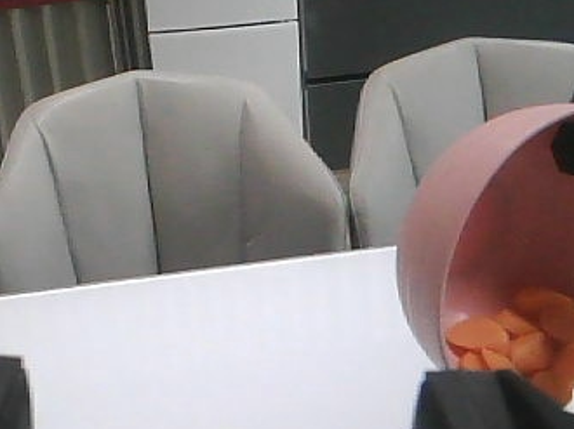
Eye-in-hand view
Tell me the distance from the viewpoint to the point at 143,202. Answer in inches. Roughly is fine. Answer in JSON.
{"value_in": 47}

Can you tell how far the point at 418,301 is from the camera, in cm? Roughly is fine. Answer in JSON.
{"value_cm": 34}

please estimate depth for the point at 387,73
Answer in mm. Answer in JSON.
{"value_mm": 1272}

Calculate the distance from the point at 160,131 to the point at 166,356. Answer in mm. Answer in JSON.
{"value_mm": 521}

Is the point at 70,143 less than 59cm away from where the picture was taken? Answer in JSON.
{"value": false}

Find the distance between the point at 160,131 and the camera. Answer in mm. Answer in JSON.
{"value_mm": 1203}

